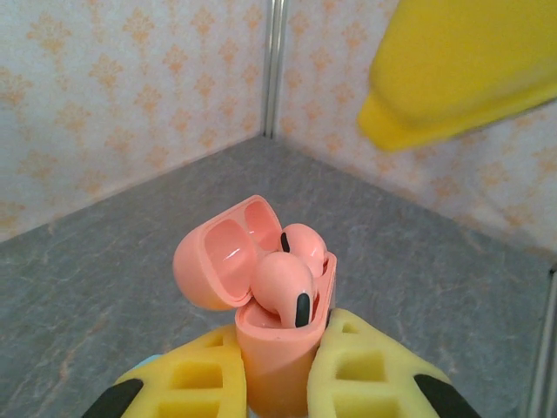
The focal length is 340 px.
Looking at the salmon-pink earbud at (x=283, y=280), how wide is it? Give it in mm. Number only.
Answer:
16
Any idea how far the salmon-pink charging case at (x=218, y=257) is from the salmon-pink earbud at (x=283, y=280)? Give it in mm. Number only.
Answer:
18
